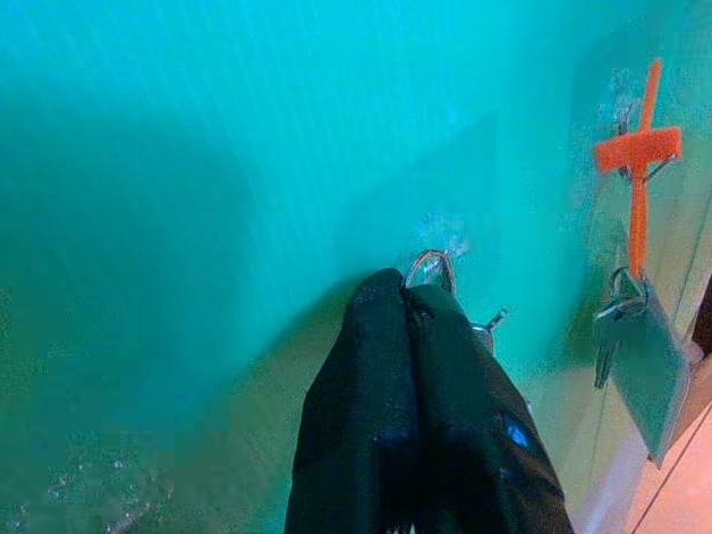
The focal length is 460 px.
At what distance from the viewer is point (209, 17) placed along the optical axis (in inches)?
2.52

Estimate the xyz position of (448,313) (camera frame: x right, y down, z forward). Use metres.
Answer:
(0.016, 0.008, 0.081)

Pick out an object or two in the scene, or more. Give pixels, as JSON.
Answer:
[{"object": "metal ring", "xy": [430, 270]}]

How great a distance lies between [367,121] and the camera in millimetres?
88

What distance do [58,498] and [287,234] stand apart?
0.058 m

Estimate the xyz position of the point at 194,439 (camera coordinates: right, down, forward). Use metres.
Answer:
(-0.031, 0.033, 0.088)

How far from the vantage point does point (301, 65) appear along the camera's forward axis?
0.075m

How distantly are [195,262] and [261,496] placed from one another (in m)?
0.062

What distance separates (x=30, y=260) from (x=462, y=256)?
0.095 metres

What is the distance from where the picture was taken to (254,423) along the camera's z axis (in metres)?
0.096

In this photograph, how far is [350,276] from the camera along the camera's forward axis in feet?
0.328

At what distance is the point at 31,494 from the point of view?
0.240 feet

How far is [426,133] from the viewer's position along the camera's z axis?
99mm

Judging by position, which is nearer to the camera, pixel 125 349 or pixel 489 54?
pixel 125 349

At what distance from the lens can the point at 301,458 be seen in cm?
6.2

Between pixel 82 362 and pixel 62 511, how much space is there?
0.029m

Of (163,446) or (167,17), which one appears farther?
(163,446)
